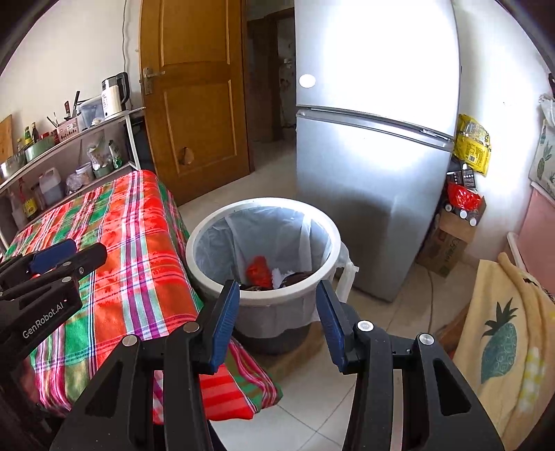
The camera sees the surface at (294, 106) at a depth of 3.02 m.
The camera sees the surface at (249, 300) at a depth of 0.24 m.
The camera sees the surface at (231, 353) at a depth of 0.21 m.
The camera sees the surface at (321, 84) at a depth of 0.49 m.
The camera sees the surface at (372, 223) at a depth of 0.60 m.
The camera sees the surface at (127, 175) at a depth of 0.50 m.
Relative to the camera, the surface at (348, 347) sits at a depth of 0.07 m.
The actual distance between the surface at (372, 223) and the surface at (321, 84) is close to 0.44 m.
